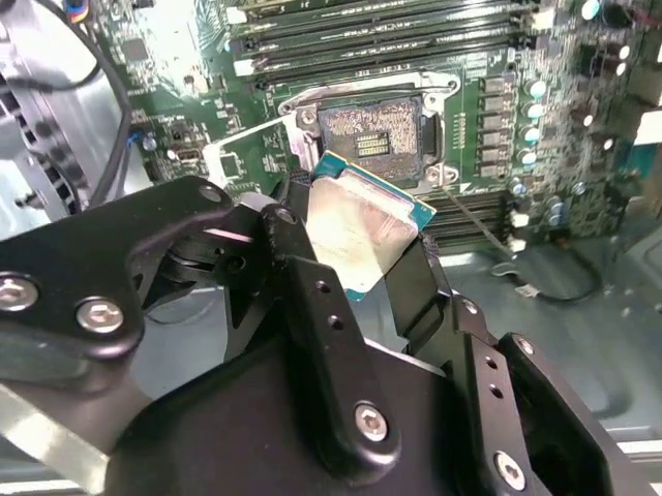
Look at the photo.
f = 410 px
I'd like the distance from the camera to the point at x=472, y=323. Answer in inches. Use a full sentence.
The range from the camera to the point at x=472, y=323 is 4.4 inches.
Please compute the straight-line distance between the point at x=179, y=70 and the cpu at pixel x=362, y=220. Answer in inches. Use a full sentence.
The actual distance between the point at x=179, y=70 and the cpu at pixel x=362, y=220 is close to 6.0 inches.
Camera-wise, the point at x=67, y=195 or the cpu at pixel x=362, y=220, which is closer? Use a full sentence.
For the point at x=67, y=195 versus the cpu at pixel x=362, y=220, closer to the camera is the cpu at pixel x=362, y=220.
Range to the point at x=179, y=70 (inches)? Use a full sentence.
The point at x=179, y=70 has a depth from the camera of 8.9 inches.
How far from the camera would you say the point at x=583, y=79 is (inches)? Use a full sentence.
From where the picture was taken, the point at x=583, y=79 is about 8.8 inches away.
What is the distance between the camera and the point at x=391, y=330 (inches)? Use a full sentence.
The distance between the lens and the point at x=391, y=330 is 9.8 inches.
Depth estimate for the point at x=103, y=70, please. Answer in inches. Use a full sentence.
From the lens, the point at x=103, y=70 is about 8.6 inches away.
